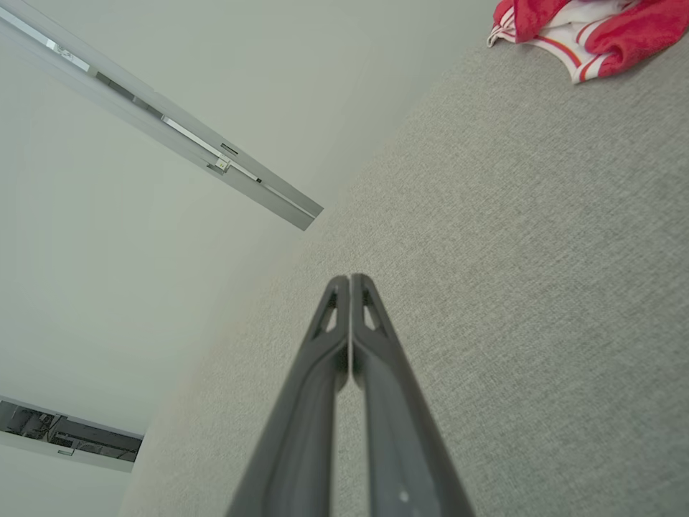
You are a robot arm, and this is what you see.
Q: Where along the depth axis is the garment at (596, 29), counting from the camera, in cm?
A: 20.8 centimetres.
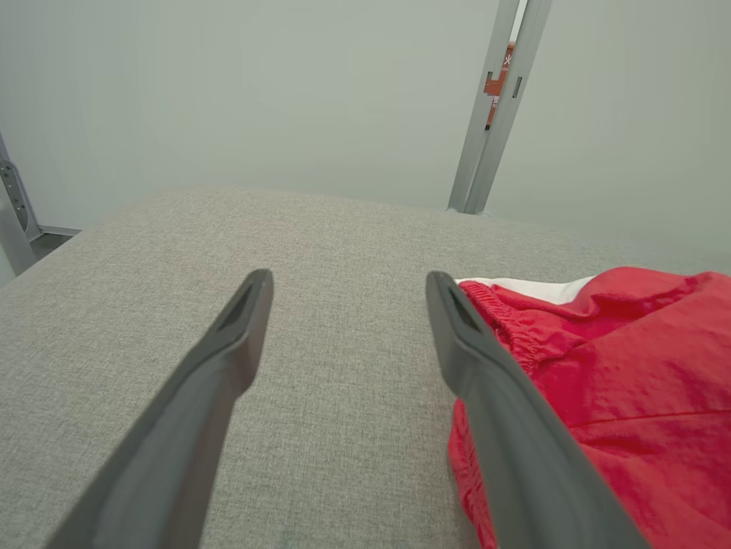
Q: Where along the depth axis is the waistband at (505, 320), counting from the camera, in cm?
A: 23.4 centimetres.
